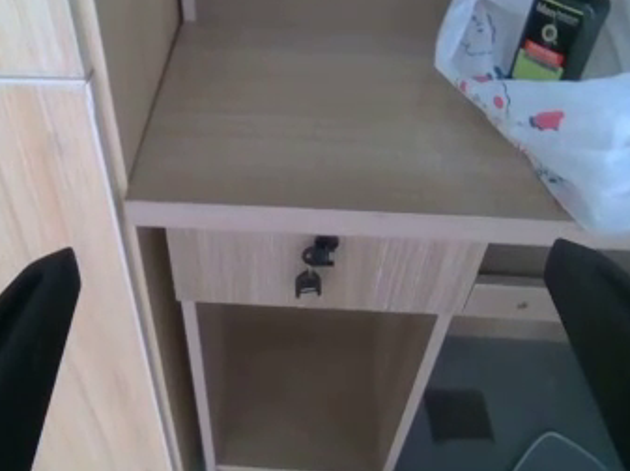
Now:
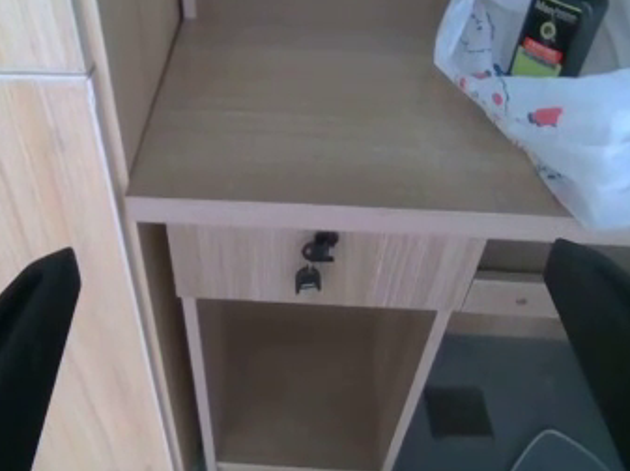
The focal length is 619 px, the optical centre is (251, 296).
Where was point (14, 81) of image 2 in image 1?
[12, 85]
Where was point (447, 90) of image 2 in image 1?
[448, 93]
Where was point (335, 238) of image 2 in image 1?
[335, 242]
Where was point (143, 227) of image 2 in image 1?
[142, 231]
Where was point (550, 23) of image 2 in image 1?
[551, 25]
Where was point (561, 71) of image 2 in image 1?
[563, 75]
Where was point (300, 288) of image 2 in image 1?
[300, 292]
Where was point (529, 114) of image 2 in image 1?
[531, 118]
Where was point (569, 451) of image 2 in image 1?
[570, 453]
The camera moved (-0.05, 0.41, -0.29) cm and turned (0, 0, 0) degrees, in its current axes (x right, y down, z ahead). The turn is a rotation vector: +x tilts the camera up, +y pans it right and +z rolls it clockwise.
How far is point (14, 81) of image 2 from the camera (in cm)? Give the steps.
Same point in image 1: (12, 85)
Lens distortion: small
With the camera's turn undone = (12, 85) rotated by (0, 0, 0) degrees = (12, 85)
Disparity in y = 85 - 81 = 4 px, too small to triangulate
Estimated depth ~ 43.8 cm
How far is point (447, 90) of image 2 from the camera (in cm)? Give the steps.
Same point in image 1: (448, 93)
Lens distortion: small
With the camera's turn undone = (448, 93) rotated by (0, 0, 0) degrees = (448, 93)
Disparity in y = 93 - 90 = 3 px, too small to triangulate
Estimated depth ~ 62.2 cm
